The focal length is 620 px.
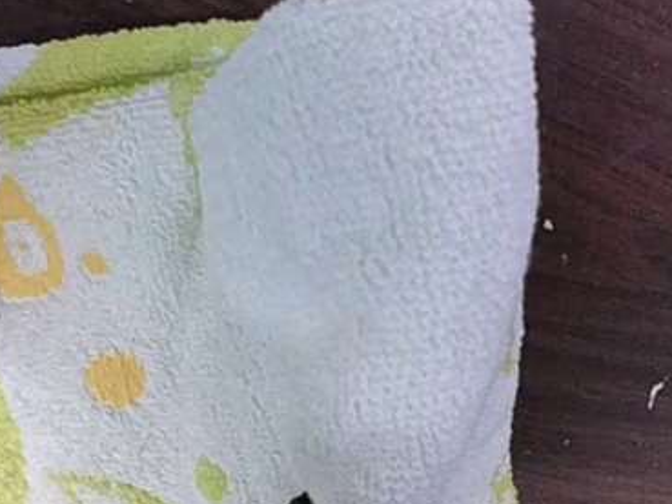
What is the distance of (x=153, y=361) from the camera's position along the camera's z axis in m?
0.111

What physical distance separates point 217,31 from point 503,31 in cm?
6.4

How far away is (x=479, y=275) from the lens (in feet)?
0.225

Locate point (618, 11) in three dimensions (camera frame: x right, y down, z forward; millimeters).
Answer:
(64, -53, 123)

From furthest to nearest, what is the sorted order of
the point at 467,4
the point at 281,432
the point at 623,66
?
the point at 623,66 → the point at 281,432 → the point at 467,4

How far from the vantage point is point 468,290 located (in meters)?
0.069

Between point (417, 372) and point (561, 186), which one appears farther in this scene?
point (561, 186)

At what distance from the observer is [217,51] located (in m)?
0.110

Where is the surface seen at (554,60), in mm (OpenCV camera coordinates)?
(47, -41, 123)

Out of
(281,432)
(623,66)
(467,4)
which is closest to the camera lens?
(467,4)

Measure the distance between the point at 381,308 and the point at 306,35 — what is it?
0.034 m

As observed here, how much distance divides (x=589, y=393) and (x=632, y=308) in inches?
0.84

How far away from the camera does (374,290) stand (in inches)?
2.82

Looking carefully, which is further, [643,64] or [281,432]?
[643,64]

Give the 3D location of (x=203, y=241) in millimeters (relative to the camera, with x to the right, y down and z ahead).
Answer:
(-23, -2, 105)

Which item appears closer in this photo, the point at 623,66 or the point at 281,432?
the point at 281,432

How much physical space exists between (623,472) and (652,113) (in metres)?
0.084

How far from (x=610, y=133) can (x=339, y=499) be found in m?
0.096

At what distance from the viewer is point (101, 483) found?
0.364 ft

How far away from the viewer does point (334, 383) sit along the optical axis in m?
0.075

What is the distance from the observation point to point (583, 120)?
124 mm

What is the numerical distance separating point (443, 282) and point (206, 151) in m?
0.046

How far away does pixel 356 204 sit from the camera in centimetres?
7.4
